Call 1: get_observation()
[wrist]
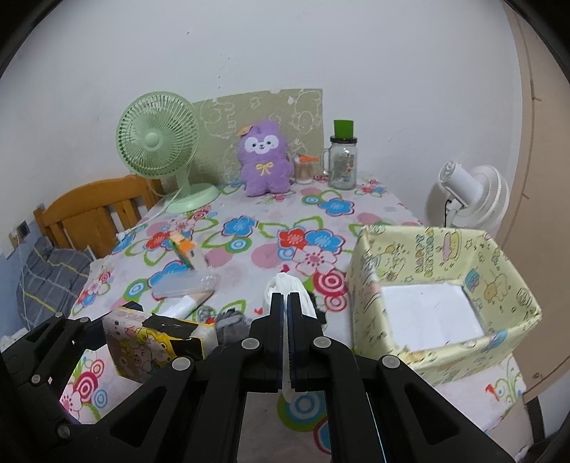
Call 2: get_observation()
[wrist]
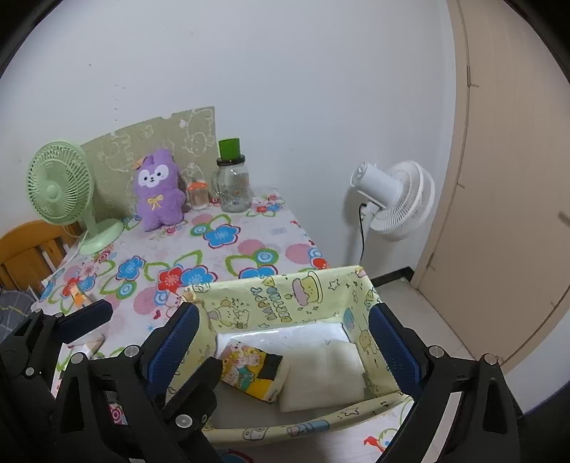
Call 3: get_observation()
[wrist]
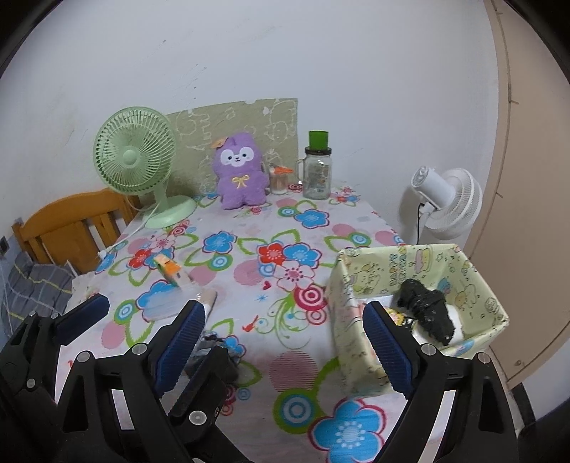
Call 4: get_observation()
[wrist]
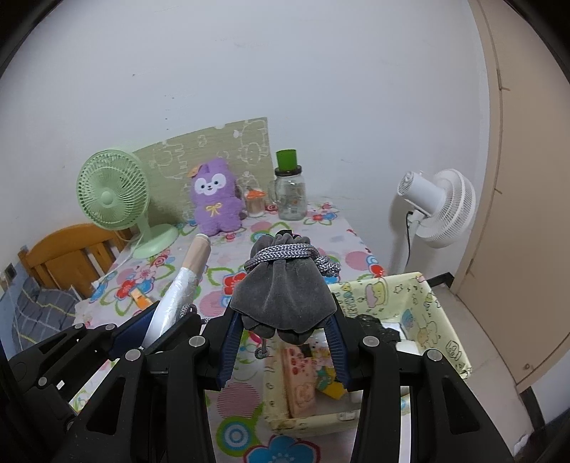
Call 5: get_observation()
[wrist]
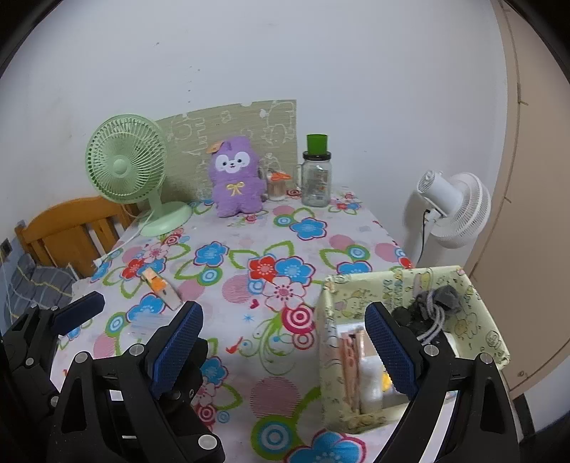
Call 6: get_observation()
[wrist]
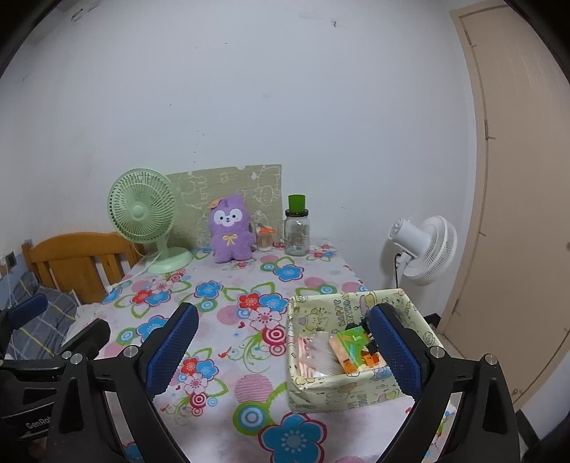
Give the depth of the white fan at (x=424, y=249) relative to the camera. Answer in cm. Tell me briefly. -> 70.3 centimeters, roughly.
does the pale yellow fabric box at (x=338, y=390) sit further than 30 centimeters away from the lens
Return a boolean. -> False
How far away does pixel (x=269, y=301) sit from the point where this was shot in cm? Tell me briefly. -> The depth is 48.1 centimeters.
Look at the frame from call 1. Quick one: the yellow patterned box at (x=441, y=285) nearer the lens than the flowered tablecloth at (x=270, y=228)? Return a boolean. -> True
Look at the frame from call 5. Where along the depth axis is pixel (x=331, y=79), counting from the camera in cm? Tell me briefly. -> About 49.2 centimeters from the camera.
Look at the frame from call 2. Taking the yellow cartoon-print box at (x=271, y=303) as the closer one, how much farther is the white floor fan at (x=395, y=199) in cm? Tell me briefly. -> About 38.7 centimeters further away.
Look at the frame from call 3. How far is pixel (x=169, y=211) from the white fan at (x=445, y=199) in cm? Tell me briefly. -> About 88.5 centimeters apart.
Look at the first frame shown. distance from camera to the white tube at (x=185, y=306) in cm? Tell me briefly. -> Its depth is about 26.6 centimeters.
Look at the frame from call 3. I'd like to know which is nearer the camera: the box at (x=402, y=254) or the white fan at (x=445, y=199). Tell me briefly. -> The box is closer to the camera.
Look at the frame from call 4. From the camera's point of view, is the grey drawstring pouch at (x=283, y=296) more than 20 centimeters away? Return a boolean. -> False
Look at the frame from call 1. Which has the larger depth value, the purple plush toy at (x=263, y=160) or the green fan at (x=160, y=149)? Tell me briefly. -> Farther: the purple plush toy
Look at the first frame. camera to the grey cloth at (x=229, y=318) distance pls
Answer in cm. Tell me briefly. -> It's 21.8 centimeters away.
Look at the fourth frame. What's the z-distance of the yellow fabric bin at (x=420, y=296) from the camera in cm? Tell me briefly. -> Estimated at 22.9 centimeters.
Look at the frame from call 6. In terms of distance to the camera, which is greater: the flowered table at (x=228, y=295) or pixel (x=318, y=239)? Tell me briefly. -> Pixel (x=318, y=239).
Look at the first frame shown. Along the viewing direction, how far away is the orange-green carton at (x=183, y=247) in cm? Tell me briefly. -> Looks like 30.7 centimeters.
